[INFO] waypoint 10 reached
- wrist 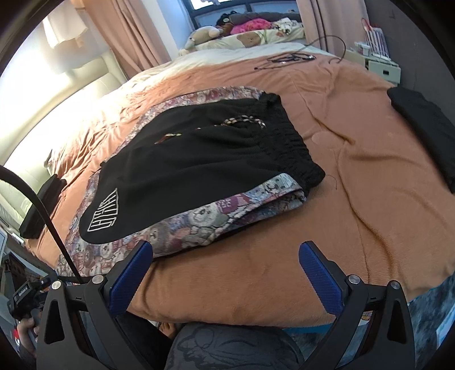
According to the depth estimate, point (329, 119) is 31.4 centimetres from the camera.
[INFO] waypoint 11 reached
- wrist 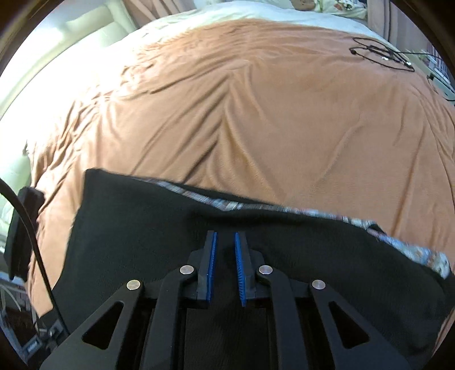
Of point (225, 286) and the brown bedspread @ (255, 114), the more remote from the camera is the brown bedspread @ (255, 114).
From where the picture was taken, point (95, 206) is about 18.2 centimetres away.
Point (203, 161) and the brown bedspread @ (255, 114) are 8.5 centimetres apart.
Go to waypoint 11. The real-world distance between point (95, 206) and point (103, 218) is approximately 3.0 centimetres.
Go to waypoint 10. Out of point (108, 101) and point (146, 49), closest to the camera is point (108, 101).
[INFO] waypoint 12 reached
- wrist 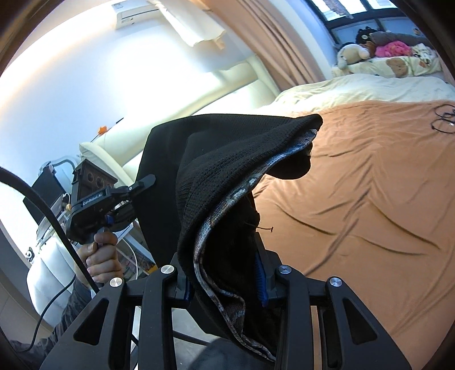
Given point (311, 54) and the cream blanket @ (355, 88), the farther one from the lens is point (311, 54).
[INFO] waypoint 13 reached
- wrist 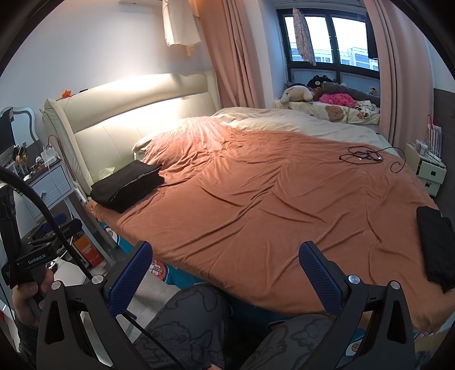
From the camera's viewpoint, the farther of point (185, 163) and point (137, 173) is point (185, 163).
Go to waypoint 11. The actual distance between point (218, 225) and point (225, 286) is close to 4.3 centimetres.
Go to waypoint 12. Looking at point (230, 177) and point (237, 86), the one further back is point (237, 86).
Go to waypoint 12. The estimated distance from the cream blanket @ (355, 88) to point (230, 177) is 119.0 centimetres.
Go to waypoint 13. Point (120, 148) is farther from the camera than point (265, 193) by 52.7 centimetres.
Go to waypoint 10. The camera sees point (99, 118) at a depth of 84.4 centimetres.
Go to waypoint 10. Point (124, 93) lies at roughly 102.0 centimetres from the camera.
